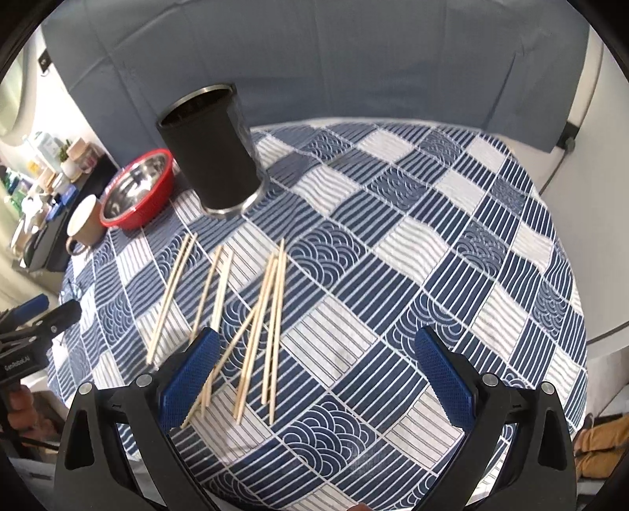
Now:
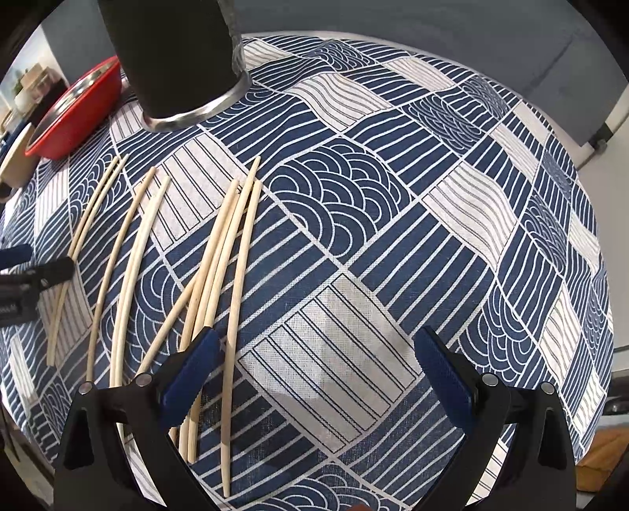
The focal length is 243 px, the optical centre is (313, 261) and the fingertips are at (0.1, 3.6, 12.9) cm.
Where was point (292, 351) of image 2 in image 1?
[306, 333]
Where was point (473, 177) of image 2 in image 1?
[412, 226]
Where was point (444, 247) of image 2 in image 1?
[385, 275]
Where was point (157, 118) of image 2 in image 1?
[213, 209]
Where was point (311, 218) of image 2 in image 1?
[312, 269]
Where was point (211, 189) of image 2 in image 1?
[259, 257]
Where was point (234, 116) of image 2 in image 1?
[264, 210]
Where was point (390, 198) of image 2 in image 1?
[353, 253]
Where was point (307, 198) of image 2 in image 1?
[309, 259]
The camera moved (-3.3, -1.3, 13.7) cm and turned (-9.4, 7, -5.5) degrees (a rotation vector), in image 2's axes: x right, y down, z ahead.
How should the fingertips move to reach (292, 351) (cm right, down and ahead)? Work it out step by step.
Match in image 1: (306, 333)
Lens distortion: small
With the camera's turn undone = (306, 333) rotated by (9.4, -7, 5.5) degrees = (272, 290)
Disparity in y = 290 - 351 = -61 px
Pixels from centre = 290 - 261 = 29 px
Depth = (focal length * move down - pixels from centre * move ahead) / disparity = (243 * (-1.3) - 29 * 13.7) / (-61) = (-315.9 - 397.3) / (-61) = -713.2 / (-61) = 11.7 cm
Right of the camera ≈ -1.1 cm
Down from the camera ≈ 4.5 cm
Offset = (right, down, depth) - fingertips = (-1.1, 4.5, 11.7) - (0.1, 3.6, 12.9) = (-1.2, 0.9, -1.2) cm
Between the fingers? yes
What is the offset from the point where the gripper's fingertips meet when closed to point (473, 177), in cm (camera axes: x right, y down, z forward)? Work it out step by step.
Match in image 1: (412, 226)
Lens distortion: too large to triangulate
Depth ≈ 15.8 cm
Right of the camera ≈ 13.1 cm
Down from the camera ≈ -7.0 cm
Offset = (right, down, depth) - fingertips = (13.1, -7.0, 15.8) - (0.1, 3.6, 12.9) = (13.0, -10.6, 2.9) cm
Between the fingers? no
